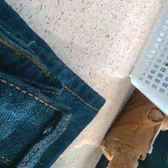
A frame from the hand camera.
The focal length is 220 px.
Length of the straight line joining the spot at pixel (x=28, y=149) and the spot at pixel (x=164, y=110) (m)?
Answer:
It comes to 0.31 m.
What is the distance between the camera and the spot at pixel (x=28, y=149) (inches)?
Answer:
Close to 5 in.
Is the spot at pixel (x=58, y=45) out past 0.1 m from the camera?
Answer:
Yep.
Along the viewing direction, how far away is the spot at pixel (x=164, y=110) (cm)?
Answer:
It's 39 cm away.
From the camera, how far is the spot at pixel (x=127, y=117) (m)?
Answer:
It's 0.52 m away.
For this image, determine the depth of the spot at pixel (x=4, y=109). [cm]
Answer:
The camera is 10 cm from the spot at pixel (x=4, y=109).
